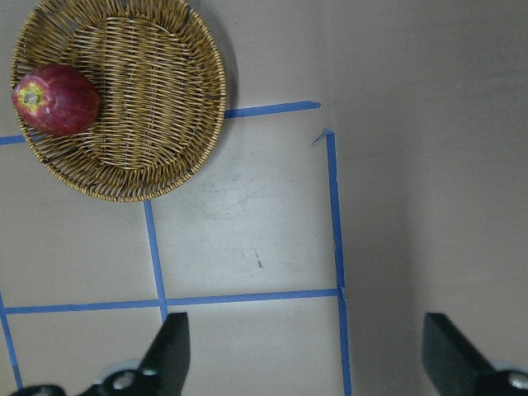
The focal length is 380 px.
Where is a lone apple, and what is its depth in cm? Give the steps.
Location: (54, 99)
Endpoints: (32, 126), (83, 75)
Size in the image = √((83 - 32)² + (126 - 75)²) = 72 px
True size ≈ 7.9 cm
Depth = focal length · true size / size in the image = 380 · 7.9 / 72 = 41.7 cm
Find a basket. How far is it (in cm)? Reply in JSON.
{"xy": [157, 107], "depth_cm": 45.9}
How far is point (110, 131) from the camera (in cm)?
46.8
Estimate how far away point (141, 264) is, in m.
0.504
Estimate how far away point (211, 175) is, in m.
0.476
